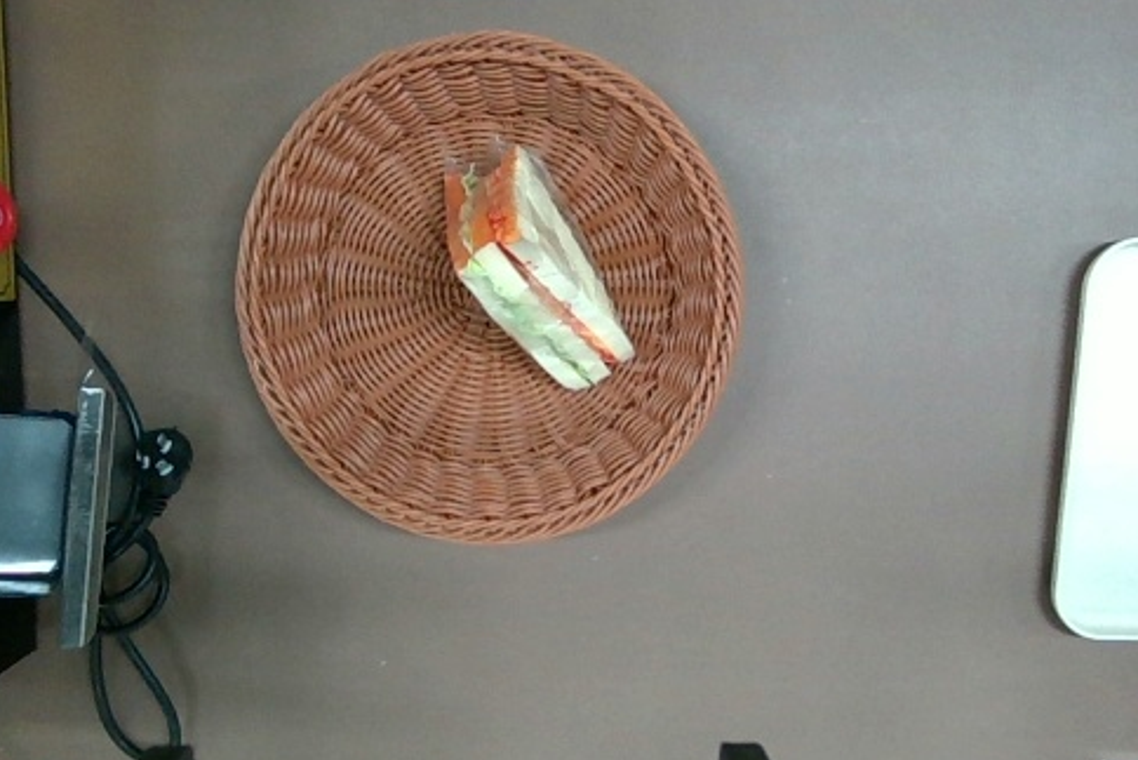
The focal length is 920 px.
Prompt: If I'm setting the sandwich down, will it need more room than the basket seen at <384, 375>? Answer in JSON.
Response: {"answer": "no"}

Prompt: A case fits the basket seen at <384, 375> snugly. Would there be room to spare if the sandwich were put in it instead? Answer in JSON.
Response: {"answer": "yes"}

